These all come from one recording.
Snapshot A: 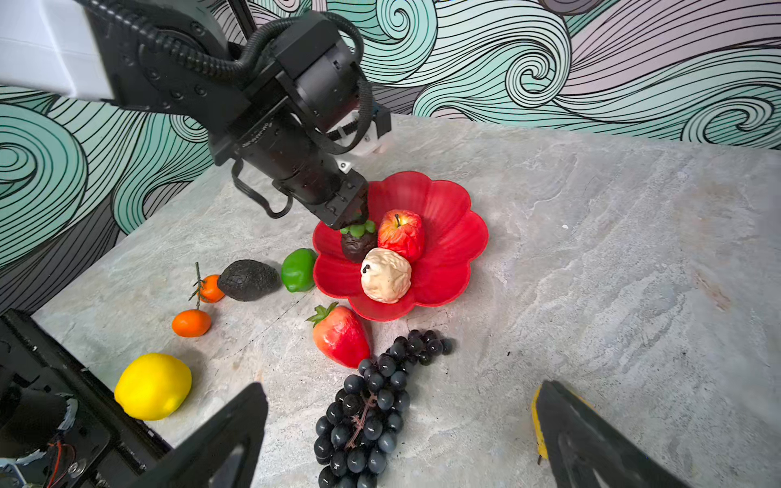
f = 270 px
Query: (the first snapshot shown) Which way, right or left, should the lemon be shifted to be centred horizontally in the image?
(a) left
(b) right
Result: b
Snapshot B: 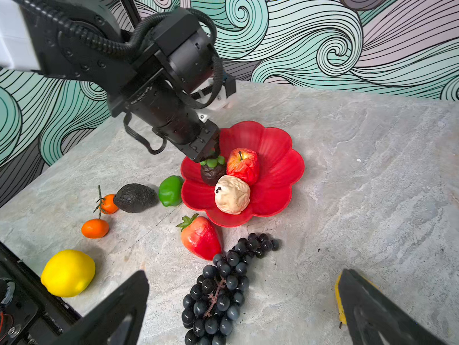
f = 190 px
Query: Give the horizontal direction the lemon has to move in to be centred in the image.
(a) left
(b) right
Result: b
